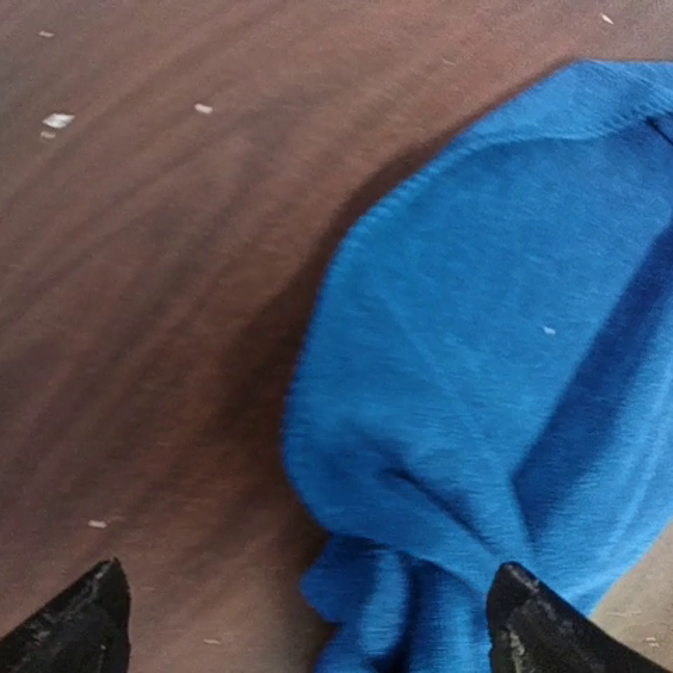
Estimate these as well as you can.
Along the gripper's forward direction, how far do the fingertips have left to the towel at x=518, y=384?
6.6 cm.
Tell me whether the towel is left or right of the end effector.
Right.
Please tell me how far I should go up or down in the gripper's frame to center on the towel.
Up 1.7 cm.
